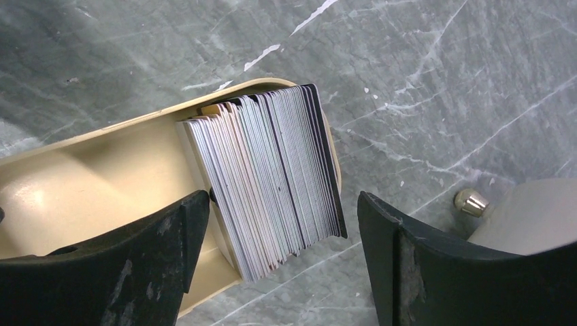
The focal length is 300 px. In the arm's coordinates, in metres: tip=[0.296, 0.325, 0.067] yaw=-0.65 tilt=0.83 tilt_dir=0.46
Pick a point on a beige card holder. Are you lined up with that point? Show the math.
Beige card holder: pixel (87, 183)
Going straight down, the gripper lands at: (281, 198)
Error right in the image ≈ -0.091 m
Error up in the image ≈ 0.005 m
Image right, in the arm's axes = (cos(yaw), sin(yaw)) = (cos(-0.65), sin(-0.65)) = (0.796, -0.605)
Image up, in the arm's axes = (-sin(yaw), cos(yaw)) = (0.605, 0.796)
Move = error right * image right + error up * image up = -0.091 * (0.796, -0.605) + 0.005 * (0.605, 0.796) = (-0.069, 0.059) m
New position = tip + move = (0.296, 0.325) + (-0.069, 0.059) = (0.227, 0.384) m
Distance to move = sqrt((-0.069)^2 + 0.059^2) = 0.091 m
Lined up (within 0.02 m)? 0.091 >= 0.02, so no
